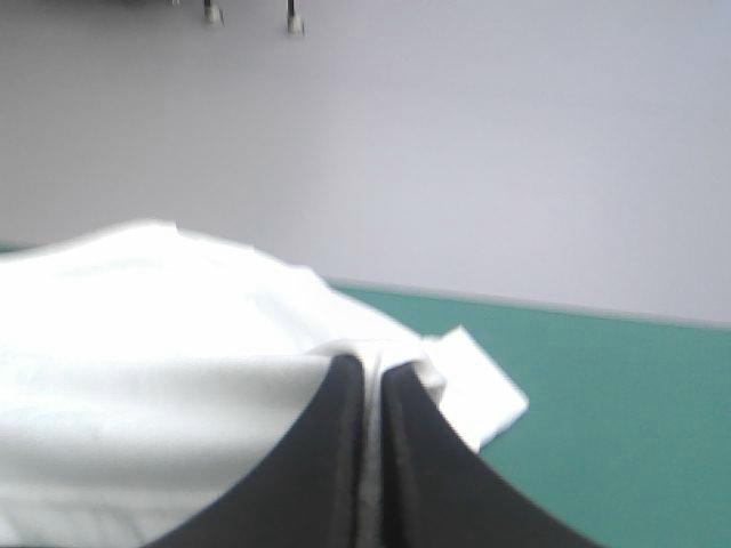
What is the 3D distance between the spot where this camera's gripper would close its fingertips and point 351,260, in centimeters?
51.9

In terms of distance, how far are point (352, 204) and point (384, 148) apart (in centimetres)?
13.4

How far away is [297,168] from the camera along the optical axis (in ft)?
2.485

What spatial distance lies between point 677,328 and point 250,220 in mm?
483

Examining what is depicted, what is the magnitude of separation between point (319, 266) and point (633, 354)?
33.5 centimetres

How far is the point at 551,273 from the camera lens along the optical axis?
26.03 inches

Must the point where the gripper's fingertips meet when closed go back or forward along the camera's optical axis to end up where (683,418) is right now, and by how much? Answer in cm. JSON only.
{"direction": "forward", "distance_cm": 39.4}

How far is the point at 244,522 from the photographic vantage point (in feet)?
0.208

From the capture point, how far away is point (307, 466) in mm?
77

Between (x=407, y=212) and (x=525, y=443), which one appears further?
(x=407, y=212)

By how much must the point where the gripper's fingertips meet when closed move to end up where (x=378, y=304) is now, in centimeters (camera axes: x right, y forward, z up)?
(1.4, 46.6, -2.7)

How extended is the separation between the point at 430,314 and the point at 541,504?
0.202m

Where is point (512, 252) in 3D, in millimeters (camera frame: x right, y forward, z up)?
(178, 678, -6)

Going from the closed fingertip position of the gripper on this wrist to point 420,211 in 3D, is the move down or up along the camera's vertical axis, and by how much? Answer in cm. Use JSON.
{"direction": "up", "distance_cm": 7.8}

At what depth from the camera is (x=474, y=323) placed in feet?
1.897

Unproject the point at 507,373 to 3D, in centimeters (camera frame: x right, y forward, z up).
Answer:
(13.6, 53.6, -12.0)

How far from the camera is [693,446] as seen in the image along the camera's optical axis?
1.630 feet

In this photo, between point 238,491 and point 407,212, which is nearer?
point 238,491

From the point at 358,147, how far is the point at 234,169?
6.95 inches

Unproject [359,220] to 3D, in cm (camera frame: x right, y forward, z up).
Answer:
(-0.6, 69.3, 3.3)

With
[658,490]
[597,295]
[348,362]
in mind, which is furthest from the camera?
[597,295]

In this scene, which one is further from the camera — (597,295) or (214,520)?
(597,295)

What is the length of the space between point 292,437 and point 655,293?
0.667 m

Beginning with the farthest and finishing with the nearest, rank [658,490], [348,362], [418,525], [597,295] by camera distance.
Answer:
[597,295], [658,490], [348,362], [418,525]

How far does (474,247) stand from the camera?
679 millimetres

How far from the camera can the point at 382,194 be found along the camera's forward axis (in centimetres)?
73.5

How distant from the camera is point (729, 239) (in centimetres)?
74.3
